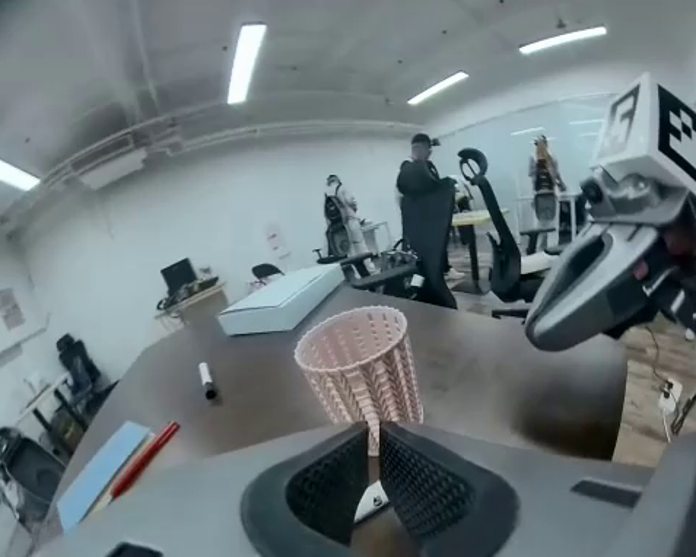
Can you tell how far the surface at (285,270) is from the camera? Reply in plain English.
Approximately 152.4 in.
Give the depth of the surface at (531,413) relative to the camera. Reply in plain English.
About 4.9 in.
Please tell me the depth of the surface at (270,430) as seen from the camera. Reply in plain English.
8.1 in.
